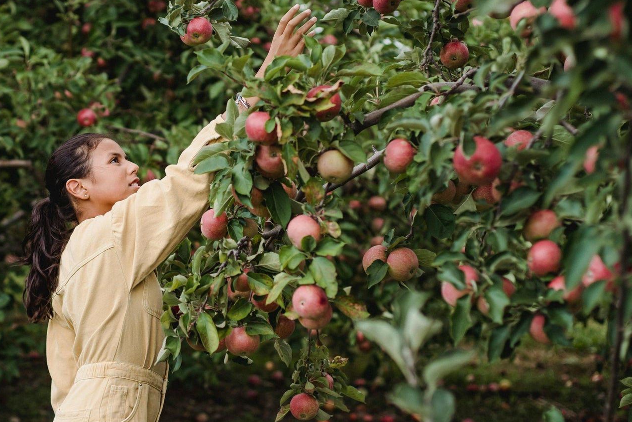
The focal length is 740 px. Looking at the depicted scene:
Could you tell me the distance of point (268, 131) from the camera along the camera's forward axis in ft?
4.36

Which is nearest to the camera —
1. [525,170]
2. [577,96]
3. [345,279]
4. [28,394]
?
[577,96]

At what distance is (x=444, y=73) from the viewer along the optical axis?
1910 millimetres

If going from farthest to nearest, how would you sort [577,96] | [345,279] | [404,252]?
[345,279], [404,252], [577,96]

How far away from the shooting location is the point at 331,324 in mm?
3962

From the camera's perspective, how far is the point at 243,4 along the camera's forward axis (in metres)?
3.68

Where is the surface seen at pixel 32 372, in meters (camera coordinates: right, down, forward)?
(-2.04, 1.17, 5.15)

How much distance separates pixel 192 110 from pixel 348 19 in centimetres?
193

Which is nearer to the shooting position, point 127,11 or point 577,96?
point 577,96

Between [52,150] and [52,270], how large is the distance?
1443 mm

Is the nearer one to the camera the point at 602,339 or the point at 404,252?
the point at 404,252

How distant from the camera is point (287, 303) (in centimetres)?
151

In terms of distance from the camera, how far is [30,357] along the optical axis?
17.4 ft

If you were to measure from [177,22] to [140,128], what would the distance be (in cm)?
171

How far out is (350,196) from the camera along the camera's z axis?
3.66 m

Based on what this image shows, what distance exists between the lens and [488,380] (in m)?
5.58

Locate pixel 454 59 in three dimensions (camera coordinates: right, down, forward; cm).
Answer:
(35, -38, 192)

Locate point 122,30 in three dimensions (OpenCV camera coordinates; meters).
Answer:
(-1.06, -0.98, 4.00)

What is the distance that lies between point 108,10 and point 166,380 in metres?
2.37

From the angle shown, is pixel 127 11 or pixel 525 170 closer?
pixel 525 170

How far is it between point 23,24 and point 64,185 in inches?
75.4

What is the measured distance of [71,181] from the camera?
6.66 ft

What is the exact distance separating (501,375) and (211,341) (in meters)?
4.62
